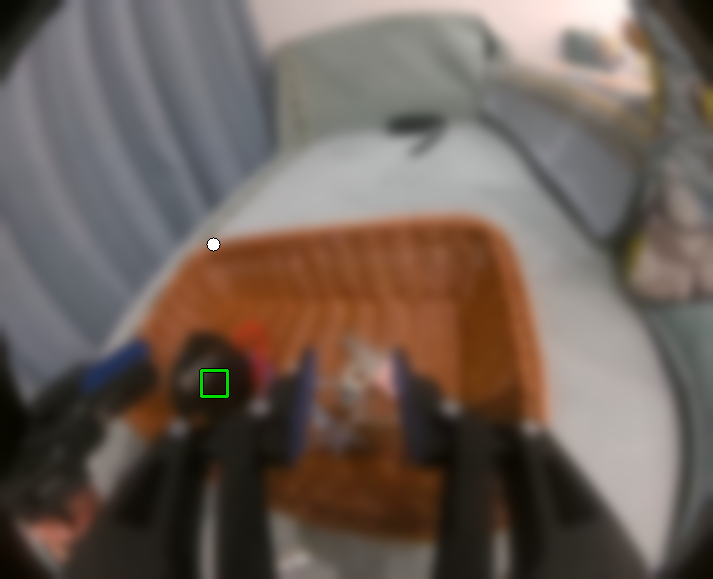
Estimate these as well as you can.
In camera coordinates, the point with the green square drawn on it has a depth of 5.7 inches.
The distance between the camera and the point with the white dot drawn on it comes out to 9.9 inches.
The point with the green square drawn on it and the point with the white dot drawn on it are 6.3 inches apart.
